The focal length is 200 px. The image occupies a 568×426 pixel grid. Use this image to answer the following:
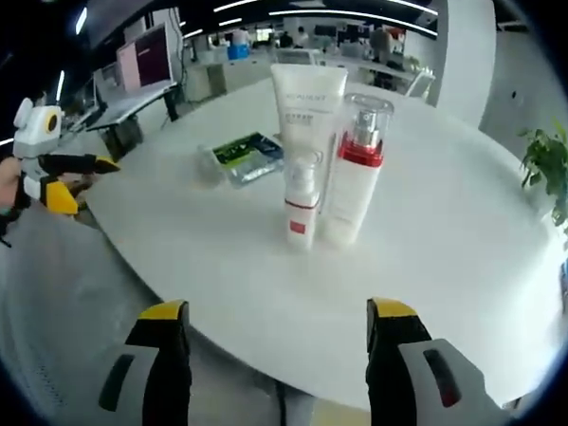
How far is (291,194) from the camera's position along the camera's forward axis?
16.8cm

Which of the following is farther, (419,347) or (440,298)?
(440,298)

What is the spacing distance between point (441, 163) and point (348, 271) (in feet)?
1.25

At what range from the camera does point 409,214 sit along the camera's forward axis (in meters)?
0.26

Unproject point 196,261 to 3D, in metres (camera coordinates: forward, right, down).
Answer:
(0.228, -0.108, 0.060)

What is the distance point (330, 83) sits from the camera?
12.8cm

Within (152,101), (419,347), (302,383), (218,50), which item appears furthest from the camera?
(218,50)

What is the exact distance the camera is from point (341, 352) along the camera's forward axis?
0.15 m

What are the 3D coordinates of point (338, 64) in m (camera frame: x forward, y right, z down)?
(1.780, 0.629, -1.682)

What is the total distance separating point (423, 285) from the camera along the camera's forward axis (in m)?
0.19

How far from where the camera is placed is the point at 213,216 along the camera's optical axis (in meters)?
0.28

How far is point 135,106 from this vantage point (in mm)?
404

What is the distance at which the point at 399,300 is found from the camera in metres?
0.18

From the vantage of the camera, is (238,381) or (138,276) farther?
(138,276)

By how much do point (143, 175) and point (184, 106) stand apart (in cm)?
355.9

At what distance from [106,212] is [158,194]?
0.469 feet

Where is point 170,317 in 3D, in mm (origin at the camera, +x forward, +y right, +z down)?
(80, -57, 53)

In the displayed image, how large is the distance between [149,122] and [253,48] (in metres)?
3.60

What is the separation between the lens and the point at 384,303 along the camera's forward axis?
0.298 feet

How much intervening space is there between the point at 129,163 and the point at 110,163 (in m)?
0.27

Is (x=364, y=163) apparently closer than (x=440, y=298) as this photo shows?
Yes

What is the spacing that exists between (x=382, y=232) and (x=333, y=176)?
0.13 metres

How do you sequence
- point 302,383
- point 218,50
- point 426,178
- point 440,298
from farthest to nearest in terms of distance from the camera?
point 218,50 → point 426,178 → point 440,298 → point 302,383
